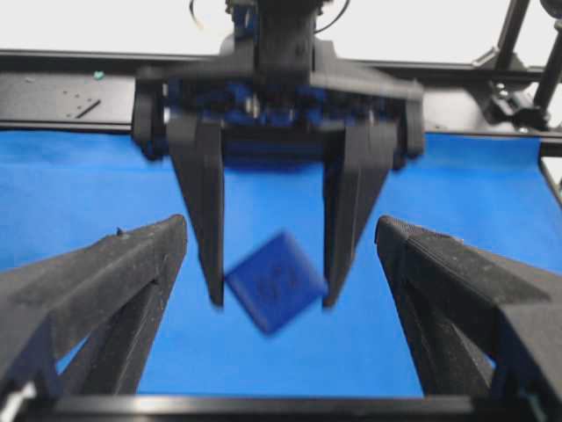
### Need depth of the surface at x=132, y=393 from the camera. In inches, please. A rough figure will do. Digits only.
5

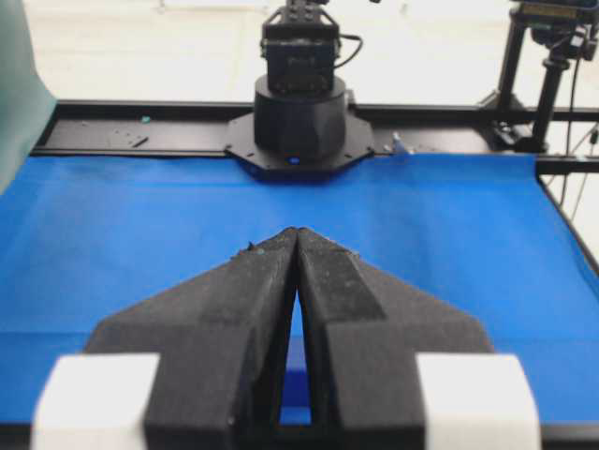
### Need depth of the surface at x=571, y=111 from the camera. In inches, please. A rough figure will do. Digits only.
33

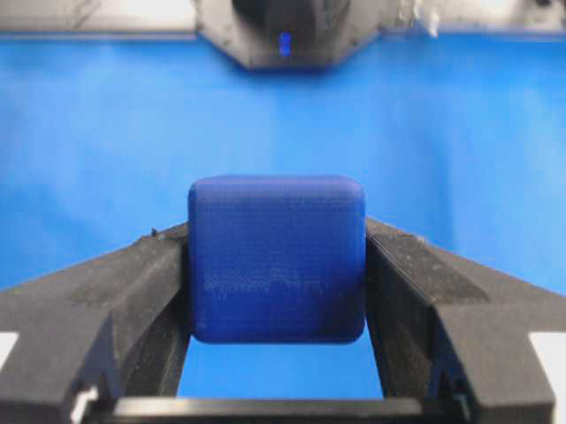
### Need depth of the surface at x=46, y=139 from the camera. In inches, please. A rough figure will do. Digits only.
21

